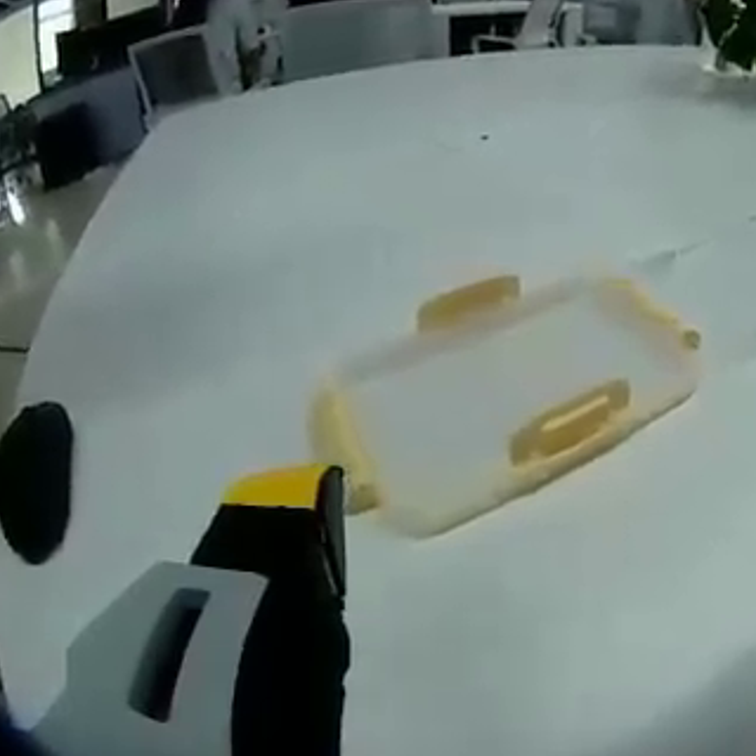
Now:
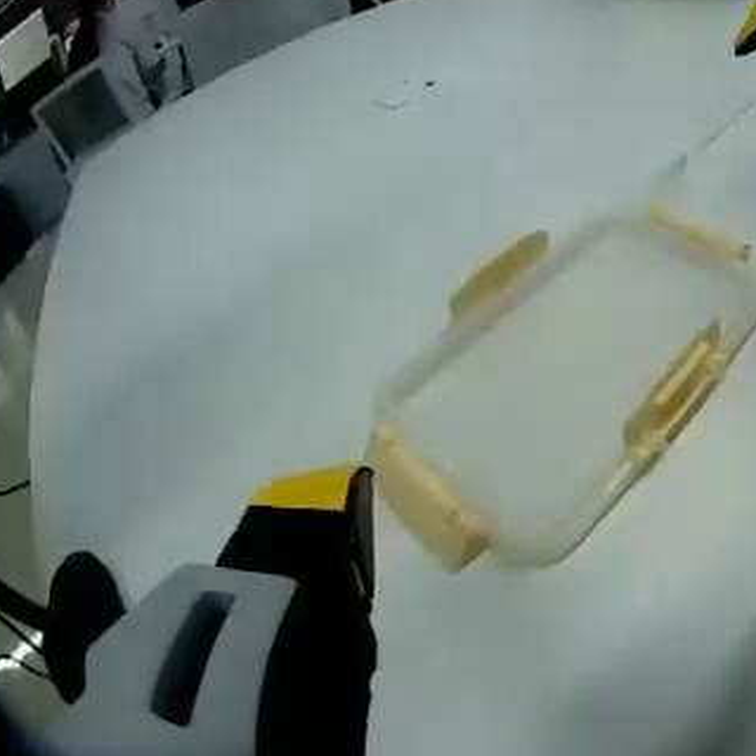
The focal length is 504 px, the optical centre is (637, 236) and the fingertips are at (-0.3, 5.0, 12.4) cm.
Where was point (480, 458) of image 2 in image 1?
[395, 441]
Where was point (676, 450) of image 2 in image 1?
[564, 482]
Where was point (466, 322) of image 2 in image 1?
[429, 336]
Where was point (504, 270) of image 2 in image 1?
[472, 300]
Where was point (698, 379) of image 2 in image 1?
[594, 425]
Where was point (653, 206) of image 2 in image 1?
[626, 281]
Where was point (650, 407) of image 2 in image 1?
[537, 431]
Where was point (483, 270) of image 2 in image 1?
[453, 293]
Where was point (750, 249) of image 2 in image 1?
[698, 337]
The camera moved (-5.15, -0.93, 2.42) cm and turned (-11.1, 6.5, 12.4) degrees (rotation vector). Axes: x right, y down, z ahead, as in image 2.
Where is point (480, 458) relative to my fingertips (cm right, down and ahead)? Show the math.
Same point in image 1: (395, 441)
Lens distortion: too large to triangulate
Estimated depth ≈ 17.8 cm
Right of the camera ≈ -6.2 cm
Down from the camera ≈ 8.7 cm
Offset = (right, down, depth) - fingertips = (-6.2, 8.7, 17.8) - (-0.3, 5.0, 12.4) = (-5.9, 3.7, 5.4) cm
Between the fingers? no
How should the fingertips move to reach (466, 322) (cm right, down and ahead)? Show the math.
Same point in image 1: (429, 336)
Lens distortion: too large to triangulate
Estimated depth ≈ 21.7 cm
Right of the camera ≈ -7.8 cm
Down from the camera ≈ 3.9 cm
Offset = (right, down, depth) - fingertips = (-7.8, 3.9, 21.7) - (-0.3, 5.0, 12.4) = (-7.5, -1.1, 9.3) cm
Between the fingers? no
